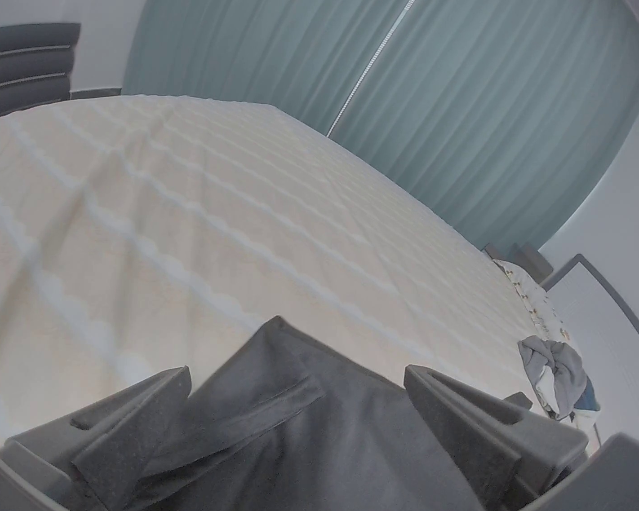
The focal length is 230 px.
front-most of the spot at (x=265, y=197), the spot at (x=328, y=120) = the spot at (x=265, y=197)
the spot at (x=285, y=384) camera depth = 14 centimetres
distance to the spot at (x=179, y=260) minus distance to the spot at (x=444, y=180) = -111 centimetres
